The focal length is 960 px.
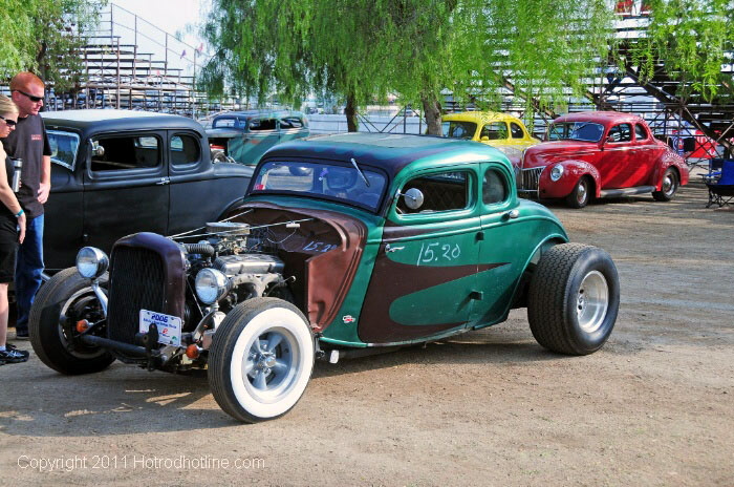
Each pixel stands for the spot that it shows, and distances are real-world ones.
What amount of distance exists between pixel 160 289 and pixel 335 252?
3.61 ft

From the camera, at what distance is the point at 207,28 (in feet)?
78.7

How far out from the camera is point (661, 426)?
5.59 m

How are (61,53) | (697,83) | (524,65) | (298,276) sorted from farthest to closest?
(61,53) > (697,83) > (524,65) > (298,276)

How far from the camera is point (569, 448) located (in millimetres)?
5184

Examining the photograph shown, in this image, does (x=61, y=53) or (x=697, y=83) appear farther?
(x=61, y=53)

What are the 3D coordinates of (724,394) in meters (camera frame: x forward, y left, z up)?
(6.28, -2.34, -0.99)

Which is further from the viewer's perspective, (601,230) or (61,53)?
(61,53)

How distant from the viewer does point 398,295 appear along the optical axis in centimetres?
642

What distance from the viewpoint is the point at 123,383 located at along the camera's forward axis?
6320mm

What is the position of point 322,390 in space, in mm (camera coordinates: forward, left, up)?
(6238, 290, -958)

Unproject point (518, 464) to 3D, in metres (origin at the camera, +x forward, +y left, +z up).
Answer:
(4.94, -0.78, -1.14)

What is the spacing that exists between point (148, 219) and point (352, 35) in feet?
25.0

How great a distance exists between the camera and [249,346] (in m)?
5.40

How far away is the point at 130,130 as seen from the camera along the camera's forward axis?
9.09m

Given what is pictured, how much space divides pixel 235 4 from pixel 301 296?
1828 cm

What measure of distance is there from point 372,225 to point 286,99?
17.0 m

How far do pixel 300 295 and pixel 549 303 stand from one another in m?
1.98

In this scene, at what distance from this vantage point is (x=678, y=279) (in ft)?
34.3

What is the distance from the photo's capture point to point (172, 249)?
5.61 m

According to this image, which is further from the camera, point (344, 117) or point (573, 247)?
point (344, 117)

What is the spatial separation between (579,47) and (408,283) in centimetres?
837

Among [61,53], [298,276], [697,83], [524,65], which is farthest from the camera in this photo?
[61,53]
